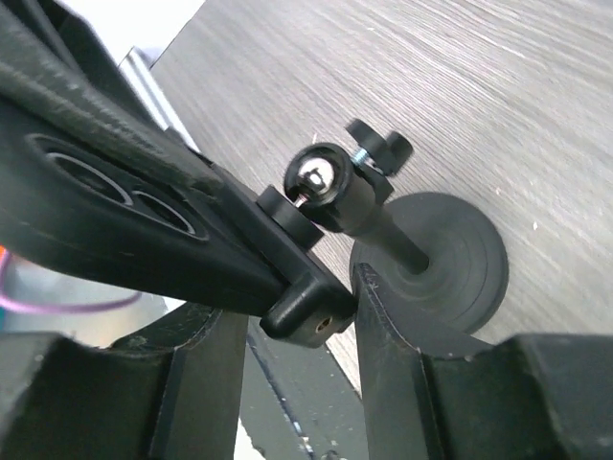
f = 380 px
what depth is the spot at (198, 371) at
Round it.
Answer: Approximately 8 cm.
So how far is the spot at (111, 325) from the spot at (486, 293)? Round it.
Answer: Approximately 41 cm.
If I'm looking through this camera, how far away is the spot at (317, 315)? Round it.
Answer: Approximately 10 cm.
